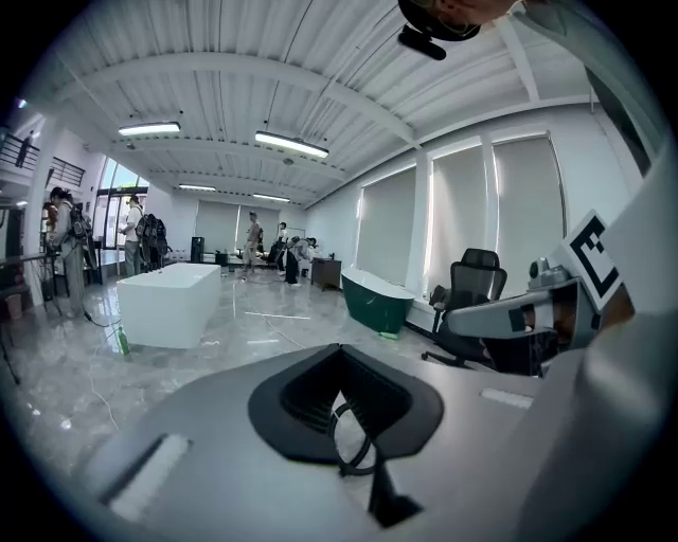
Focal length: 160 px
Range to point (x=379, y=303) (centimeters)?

Close to 189.3 cm.

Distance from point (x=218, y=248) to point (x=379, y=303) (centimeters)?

It's about 553.6 cm.

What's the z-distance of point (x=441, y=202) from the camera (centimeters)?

It's roughly 195.4 cm from the lens.

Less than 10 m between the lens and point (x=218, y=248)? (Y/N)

Y

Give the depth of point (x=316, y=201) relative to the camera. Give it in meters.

I'd say 5.451 m.

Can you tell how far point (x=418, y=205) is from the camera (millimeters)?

2152 mm.

